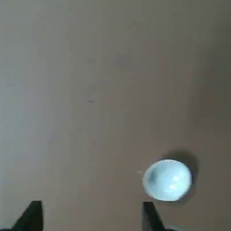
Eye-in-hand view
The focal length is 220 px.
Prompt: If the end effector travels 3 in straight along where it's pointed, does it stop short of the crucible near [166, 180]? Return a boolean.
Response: True

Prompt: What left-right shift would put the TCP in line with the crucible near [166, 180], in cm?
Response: right 9.9

